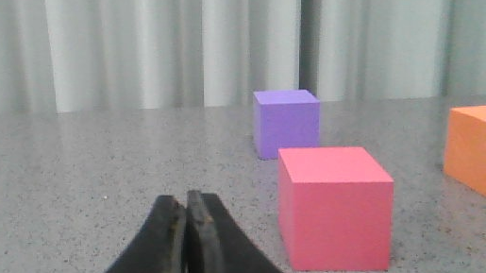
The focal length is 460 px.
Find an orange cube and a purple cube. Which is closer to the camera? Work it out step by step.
Orange cube: at (467, 148), depth ≈ 40.0 cm
Purple cube: at (287, 123), depth ≈ 47.7 cm
Compare the depths: 40.0 < 47.7
Answer: orange cube
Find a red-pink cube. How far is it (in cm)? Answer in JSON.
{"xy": [336, 207], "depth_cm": 28.3}
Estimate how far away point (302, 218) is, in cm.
28.8
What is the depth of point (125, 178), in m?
0.455
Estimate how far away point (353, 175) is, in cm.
28.7
